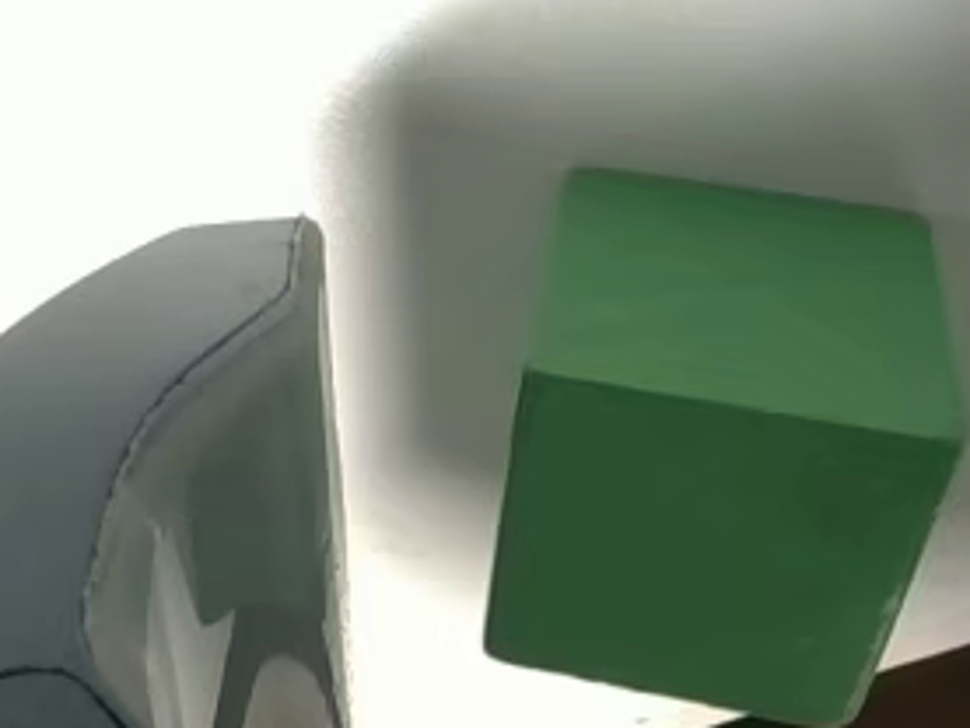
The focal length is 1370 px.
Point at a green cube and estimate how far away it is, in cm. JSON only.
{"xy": [740, 400], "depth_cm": 12.3}
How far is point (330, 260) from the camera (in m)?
0.173
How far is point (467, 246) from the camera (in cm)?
16.7
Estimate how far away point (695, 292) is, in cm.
13.6
